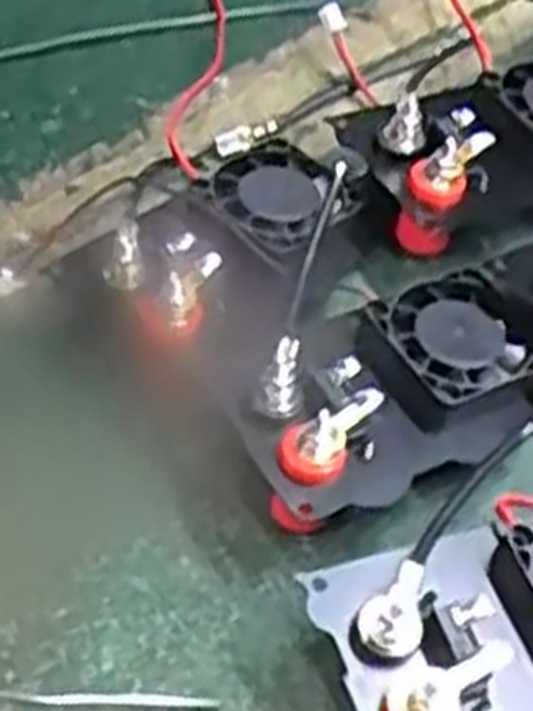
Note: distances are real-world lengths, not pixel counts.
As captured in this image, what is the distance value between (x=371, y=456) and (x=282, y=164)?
0.11 metres

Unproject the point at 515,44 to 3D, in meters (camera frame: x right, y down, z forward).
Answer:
(0.084, -0.104, 0.425)

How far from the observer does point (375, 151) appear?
1.216 feet

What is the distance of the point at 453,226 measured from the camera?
0.36 meters

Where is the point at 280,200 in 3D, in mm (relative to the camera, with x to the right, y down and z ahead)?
(4, -45, 367)

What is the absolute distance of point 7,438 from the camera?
1.120ft

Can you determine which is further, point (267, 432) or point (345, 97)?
point (345, 97)

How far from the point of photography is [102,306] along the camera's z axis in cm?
34.4

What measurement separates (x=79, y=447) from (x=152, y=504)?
0.03m

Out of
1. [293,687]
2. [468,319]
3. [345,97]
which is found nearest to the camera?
[293,687]

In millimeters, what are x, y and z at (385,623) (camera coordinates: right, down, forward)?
(26, 59, 276)

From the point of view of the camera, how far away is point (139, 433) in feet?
1.09

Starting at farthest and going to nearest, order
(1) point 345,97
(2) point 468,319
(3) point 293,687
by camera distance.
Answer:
(1) point 345,97, (2) point 468,319, (3) point 293,687

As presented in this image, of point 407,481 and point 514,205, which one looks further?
point 514,205

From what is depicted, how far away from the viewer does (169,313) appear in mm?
334

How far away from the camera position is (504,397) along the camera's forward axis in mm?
324

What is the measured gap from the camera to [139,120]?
0.42 meters

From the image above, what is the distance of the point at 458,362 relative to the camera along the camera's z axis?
32.5 centimetres

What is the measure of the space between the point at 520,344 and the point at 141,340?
0.10 meters

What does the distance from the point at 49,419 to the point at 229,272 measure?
63 mm

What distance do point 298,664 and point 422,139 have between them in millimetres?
154

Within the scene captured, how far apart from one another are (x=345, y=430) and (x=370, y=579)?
0.04 m

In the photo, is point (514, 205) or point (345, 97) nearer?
point (514, 205)
